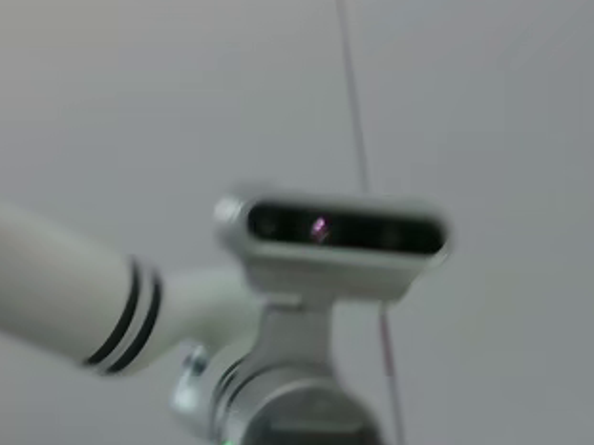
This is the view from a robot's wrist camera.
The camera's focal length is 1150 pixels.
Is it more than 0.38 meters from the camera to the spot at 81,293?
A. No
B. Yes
B. Yes
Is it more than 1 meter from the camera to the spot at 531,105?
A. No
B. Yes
A. No
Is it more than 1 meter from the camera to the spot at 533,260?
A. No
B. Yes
A. No
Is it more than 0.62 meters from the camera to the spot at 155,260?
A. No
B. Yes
B. Yes
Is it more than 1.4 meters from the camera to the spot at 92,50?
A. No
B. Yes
A. No
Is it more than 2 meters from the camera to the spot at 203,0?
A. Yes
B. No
B. No
